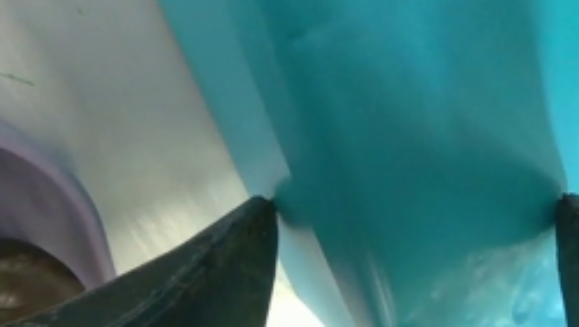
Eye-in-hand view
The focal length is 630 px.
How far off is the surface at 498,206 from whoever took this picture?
Approximately 5.0 inches

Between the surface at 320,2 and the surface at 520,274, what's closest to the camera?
The surface at 320,2

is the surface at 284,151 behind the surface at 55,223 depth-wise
Nope

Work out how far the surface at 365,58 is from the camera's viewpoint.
Approximately 4.0 inches

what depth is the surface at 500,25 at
Approximately 4.4 inches

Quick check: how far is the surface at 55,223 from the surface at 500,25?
Approximately 4.0 inches

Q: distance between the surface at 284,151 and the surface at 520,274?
Approximately 2.6 inches

